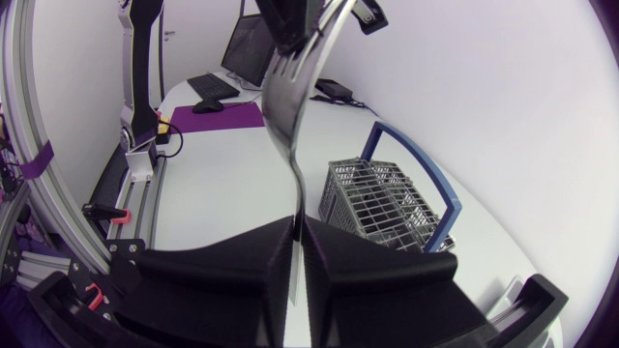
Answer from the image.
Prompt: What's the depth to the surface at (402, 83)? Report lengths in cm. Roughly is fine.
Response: It's roughly 83 centimetres from the lens.

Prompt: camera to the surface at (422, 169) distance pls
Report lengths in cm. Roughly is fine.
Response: About 65 centimetres.

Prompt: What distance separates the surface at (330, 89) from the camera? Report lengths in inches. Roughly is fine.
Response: I'd say 44 inches.

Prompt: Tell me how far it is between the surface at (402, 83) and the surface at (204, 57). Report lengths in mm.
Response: Best guess: 2282 millimetres.

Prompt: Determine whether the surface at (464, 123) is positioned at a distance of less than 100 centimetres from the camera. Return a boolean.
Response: true

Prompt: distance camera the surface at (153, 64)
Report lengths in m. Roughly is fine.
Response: That's 2.03 metres.

